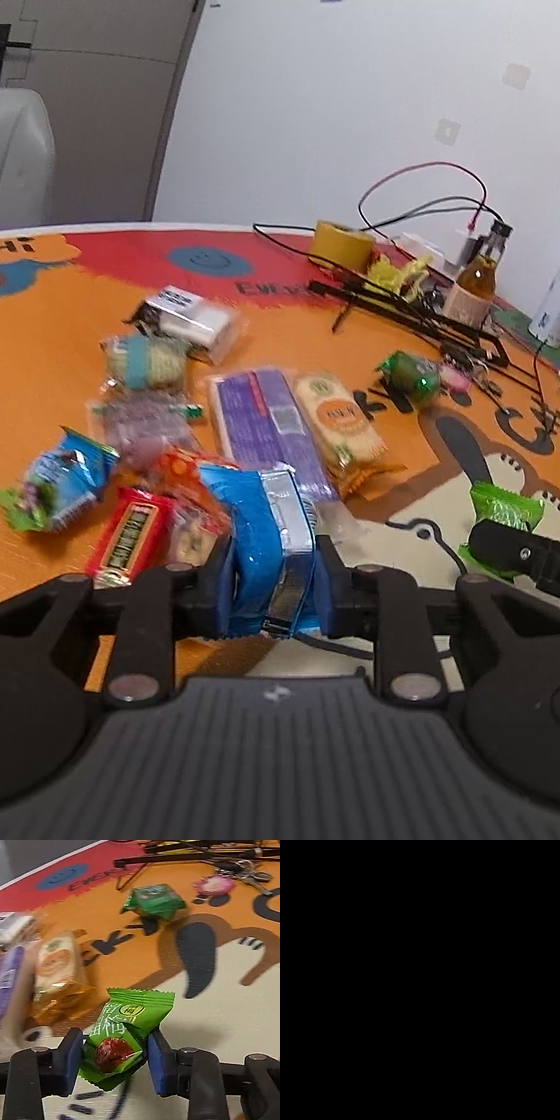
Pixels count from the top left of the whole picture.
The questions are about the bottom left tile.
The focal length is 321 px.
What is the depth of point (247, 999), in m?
0.201
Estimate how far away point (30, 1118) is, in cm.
6.0
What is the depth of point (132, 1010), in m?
0.141
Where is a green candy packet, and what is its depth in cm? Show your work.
Location: (127, 1031)
Endpoints: (95, 1086), (143, 990)
Span in the image = √((143 − 95)² + (1086 − 990)²) = 107 px
Actual span ≈ 4.9 cm
Depth = focal length × actual span ÷ span in the image = 321 × 4.9 ÷ 107 = 14.7 cm
